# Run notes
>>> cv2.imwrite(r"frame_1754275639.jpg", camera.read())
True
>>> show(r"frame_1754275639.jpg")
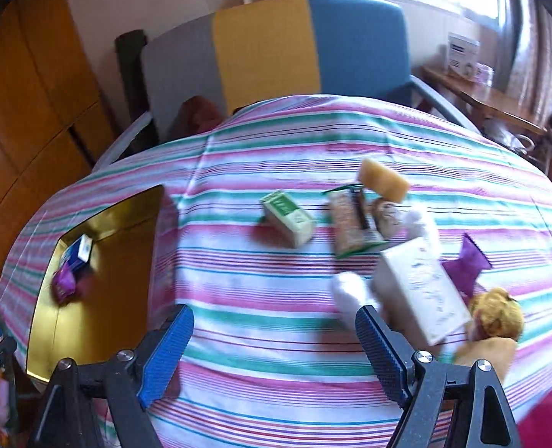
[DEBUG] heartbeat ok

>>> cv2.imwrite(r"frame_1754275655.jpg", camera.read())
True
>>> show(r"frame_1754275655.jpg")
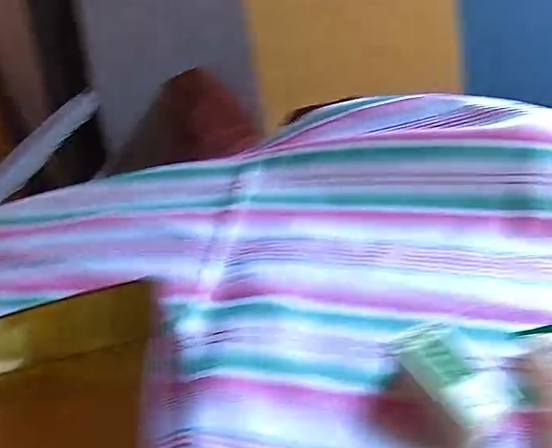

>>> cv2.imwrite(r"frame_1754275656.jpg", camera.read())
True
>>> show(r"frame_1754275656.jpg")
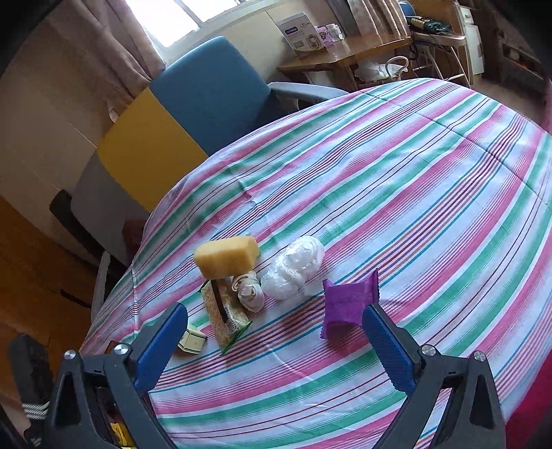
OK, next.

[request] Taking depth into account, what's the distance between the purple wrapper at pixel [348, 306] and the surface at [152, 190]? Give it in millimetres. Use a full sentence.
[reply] The 3D distance between the purple wrapper at pixel [348, 306] and the surface at [152, 190] comes to 931 mm.
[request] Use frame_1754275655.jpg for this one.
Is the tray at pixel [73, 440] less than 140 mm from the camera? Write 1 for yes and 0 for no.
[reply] 0
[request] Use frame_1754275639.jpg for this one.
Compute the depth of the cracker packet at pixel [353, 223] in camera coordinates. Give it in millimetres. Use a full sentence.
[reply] The camera is separated from the cracker packet at pixel [353, 223] by 263 mm.
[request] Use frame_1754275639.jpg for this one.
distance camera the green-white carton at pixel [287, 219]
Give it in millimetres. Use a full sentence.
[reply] The camera is separated from the green-white carton at pixel [287, 219] by 270 mm.
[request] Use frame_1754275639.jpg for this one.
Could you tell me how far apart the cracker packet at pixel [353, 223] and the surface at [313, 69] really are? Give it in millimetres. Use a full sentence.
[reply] From the cracker packet at pixel [353, 223] to the surface at [313, 69] it is 770 mm.
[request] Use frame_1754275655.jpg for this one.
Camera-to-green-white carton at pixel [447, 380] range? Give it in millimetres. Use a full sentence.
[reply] The green-white carton at pixel [447, 380] sits 237 mm from the camera.
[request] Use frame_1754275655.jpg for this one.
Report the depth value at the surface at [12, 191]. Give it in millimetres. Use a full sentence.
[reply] The camera is separated from the surface at [12, 191] by 788 mm.
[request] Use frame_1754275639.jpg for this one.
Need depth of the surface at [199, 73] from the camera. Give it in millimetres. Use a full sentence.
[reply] The image puts the surface at [199, 73] at a depth of 800 mm.
